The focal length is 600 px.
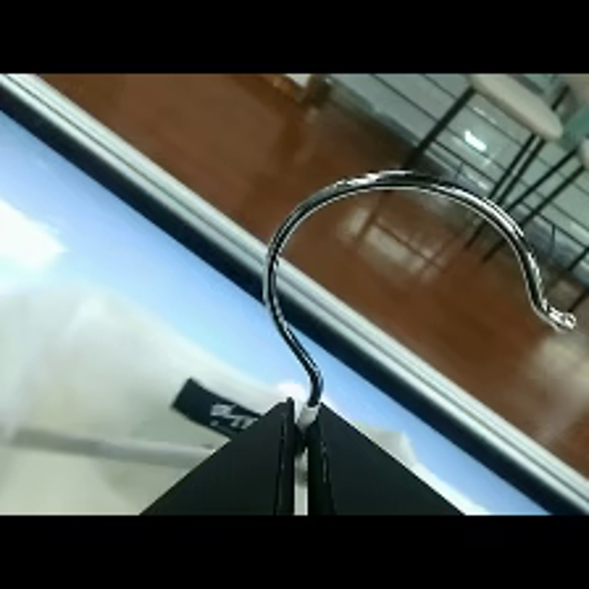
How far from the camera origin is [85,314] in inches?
26.69

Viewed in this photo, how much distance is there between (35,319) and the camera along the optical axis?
0.642 metres

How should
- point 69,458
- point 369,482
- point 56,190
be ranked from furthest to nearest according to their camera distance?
point 56,190 > point 69,458 > point 369,482

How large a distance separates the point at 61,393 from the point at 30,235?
0.761ft

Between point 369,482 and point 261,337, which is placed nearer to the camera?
point 369,482

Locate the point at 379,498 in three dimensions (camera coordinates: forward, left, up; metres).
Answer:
(0.112, -0.022, -0.032)

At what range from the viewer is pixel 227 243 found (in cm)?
88.3

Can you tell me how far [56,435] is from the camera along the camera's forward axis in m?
0.568

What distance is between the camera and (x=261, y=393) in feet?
2.399

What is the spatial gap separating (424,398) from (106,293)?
18.56 inches

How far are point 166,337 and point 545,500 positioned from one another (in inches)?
23.36

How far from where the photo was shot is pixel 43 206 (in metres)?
0.770

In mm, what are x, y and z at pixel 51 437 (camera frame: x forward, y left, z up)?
(564, 196, -103)

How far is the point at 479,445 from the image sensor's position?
0.881 meters

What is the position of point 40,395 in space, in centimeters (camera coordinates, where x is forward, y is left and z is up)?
(58.8, 21.5, -6.7)

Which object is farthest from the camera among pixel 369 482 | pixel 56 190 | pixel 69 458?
pixel 56 190

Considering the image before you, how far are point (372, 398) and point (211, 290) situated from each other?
0.877 feet

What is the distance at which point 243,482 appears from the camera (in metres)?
0.117

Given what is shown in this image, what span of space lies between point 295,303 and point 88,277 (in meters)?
0.298

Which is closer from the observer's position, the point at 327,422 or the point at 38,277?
the point at 327,422

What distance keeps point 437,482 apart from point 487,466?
0.374 ft

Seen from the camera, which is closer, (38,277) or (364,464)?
(364,464)

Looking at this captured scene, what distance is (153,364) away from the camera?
26.64 inches
